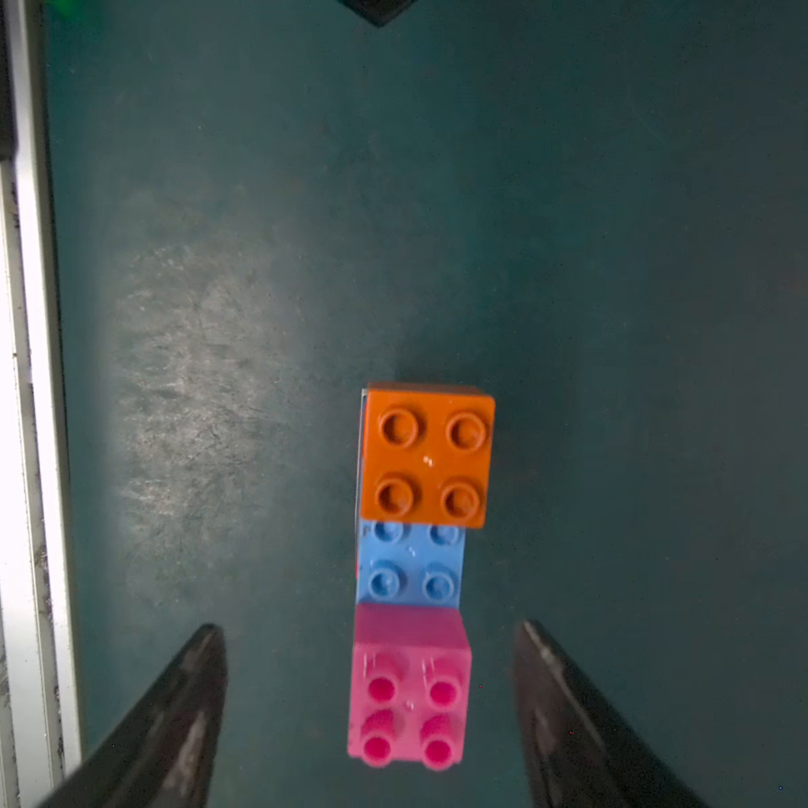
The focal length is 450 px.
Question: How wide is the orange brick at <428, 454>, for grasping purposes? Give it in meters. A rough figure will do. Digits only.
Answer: 0.03

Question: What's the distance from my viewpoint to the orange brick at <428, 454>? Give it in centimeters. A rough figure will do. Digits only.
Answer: 11

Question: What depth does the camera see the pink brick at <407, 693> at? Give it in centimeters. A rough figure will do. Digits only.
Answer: 12

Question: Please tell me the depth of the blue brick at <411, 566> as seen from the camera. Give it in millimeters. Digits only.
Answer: 135

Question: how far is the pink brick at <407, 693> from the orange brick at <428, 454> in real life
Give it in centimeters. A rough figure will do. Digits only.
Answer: 6

